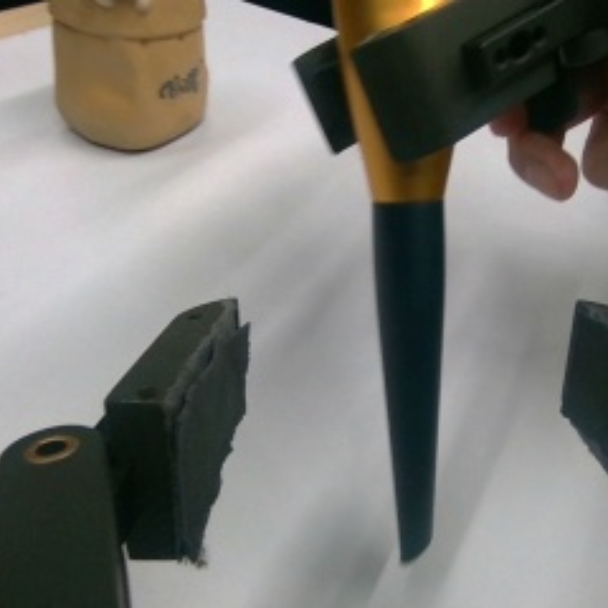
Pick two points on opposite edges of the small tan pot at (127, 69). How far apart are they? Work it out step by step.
True span ≈ 7.6 cm
Opposite edges: (54, 76), (206, 76)
Span in pixels = 206 − 54 = 152 px
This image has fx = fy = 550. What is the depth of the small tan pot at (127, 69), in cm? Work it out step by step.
Depth = focal length × true span ÷ span in pixels = 550 × 7.6 ÷ 152 = 27.5 cm
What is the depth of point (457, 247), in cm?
28.5
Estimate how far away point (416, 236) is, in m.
0.113
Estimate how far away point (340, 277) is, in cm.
25.4
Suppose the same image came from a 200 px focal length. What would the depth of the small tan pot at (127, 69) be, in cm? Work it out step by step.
Depth = focal length × true span ÷ span in pixels = 200 × 7.6 ÷ 152 = 10.0 cm
